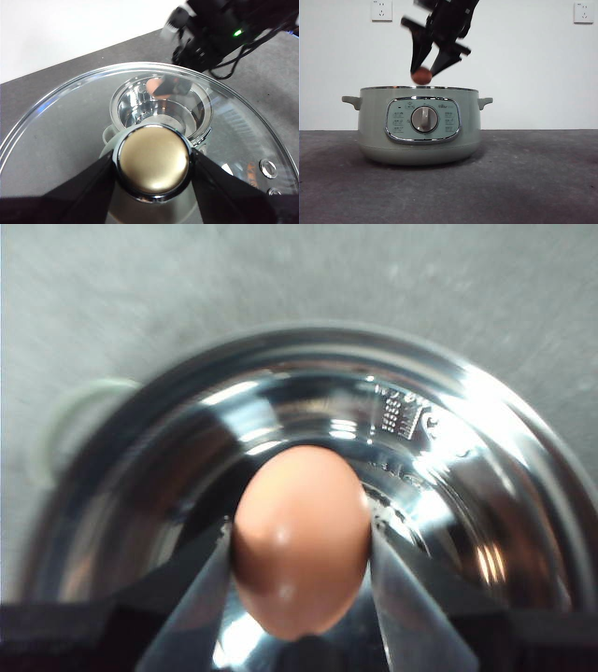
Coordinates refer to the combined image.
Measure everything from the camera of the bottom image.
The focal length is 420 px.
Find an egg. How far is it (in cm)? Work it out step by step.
Position in the image: (301, 540)
Edges: (301, 446), (301, 637)
Apparent span = 637 − 446 = 191 px
Real span ≈ 5.4 cm
Distance = focal length × real span / apparent span = 420 × 5.4 / 191 = 11.9 cm
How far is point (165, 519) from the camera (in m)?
0.22
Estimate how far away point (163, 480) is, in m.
0.21
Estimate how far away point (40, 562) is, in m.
0.18
